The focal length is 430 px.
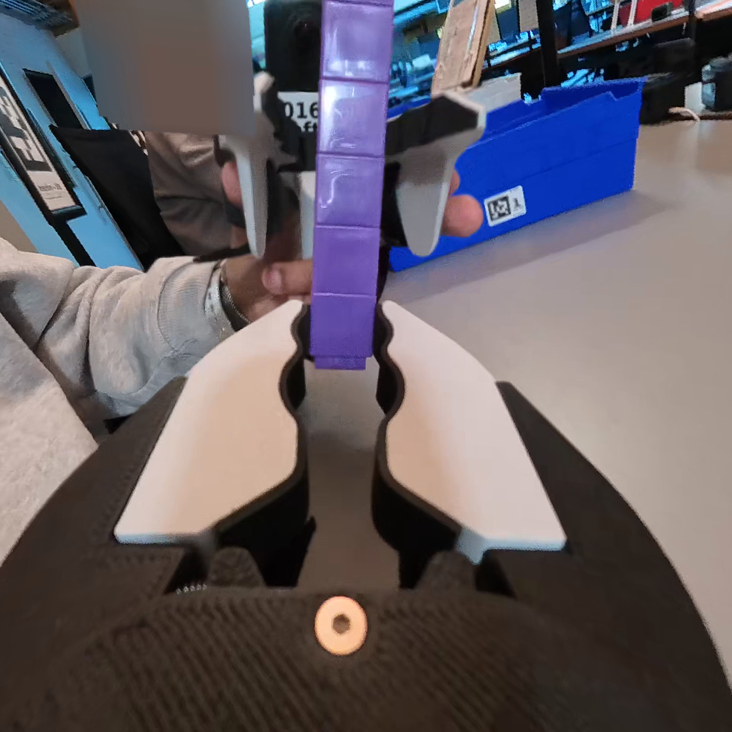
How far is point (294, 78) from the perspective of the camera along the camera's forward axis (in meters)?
0.228

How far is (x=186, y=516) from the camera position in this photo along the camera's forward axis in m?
0.067

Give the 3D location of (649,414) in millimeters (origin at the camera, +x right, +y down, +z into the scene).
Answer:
(139, 22, 223)

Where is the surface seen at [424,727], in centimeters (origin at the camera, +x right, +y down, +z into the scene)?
(0.6, 3.6, 4.7)

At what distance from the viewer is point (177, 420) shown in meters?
0.083

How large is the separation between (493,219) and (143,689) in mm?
479

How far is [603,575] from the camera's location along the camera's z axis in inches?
2.56

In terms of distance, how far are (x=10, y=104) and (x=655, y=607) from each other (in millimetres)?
1052

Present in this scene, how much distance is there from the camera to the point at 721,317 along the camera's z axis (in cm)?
25.9

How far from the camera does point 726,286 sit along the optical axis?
0.922 feet

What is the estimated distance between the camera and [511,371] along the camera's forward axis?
281 mm

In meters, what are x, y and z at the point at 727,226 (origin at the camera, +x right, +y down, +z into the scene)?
(0.276, -0.110, 0.336)

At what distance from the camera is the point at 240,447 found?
0.079 m

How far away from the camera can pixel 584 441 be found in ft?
0.728

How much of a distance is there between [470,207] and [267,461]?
16.3cm

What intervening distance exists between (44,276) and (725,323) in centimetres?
50.0
